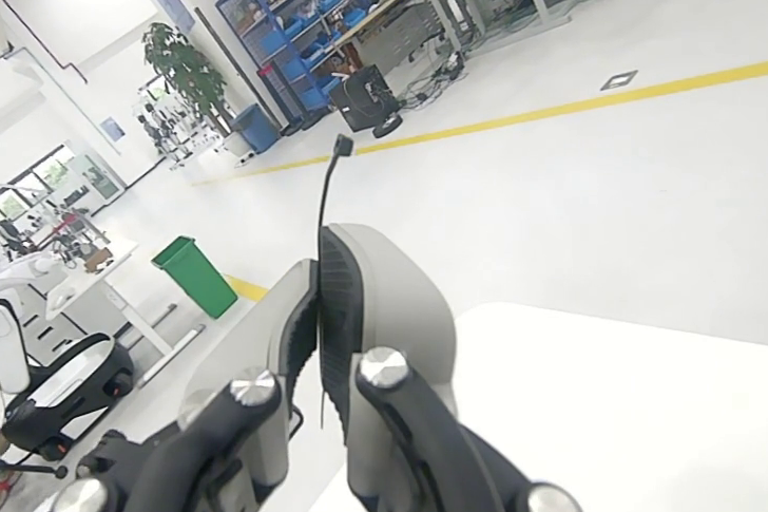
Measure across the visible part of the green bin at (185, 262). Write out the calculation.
Real size ≈ 48.2 cm
Edge pixels: (168, 246), (228, 306)
Size in the image = sqrt((228 - 168)^2 + (306 - 246)^2) = 85 px
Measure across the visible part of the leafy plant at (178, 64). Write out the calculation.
Real size ≈ 120.6 cm
Edge pixels: (146, 32), (223, 109)
Size in the image = sqrt((223 - 146)^2 + (109 - 32)^2) = 109 px
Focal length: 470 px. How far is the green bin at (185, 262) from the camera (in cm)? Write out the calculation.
Distance = focal length * real size / size in the image = 470 * 48.2 / 85 = 266.5 cm
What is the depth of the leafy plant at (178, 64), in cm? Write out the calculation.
Distance = focal length * real size / size in the image = 470 * 120.6 / 109 = 520.0 cm
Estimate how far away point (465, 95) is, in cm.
320.1
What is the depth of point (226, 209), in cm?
447.5
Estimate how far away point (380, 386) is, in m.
0.083
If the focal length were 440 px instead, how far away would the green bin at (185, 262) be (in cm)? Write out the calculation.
Distance = focal length * real size / size in the image = 440 * 48.2 / 85 = 249.5 cm
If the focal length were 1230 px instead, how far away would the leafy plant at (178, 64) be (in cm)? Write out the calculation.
Distance = focal length * real size / size in the image = 1230 * 120.6 / 109 = 1360.9 cm
